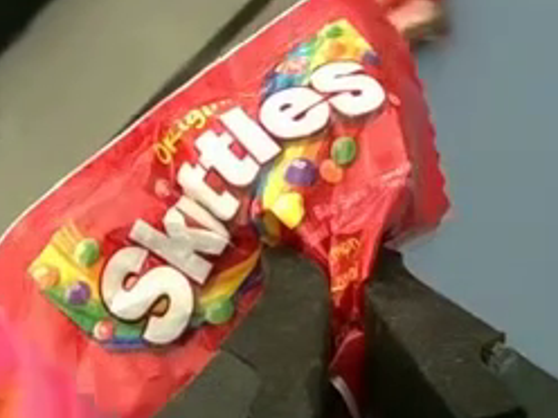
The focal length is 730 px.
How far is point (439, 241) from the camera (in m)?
0.410
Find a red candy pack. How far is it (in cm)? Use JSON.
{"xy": [280, 156], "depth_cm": 10.7}
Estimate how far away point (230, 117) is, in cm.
11.2
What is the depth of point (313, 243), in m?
0.101
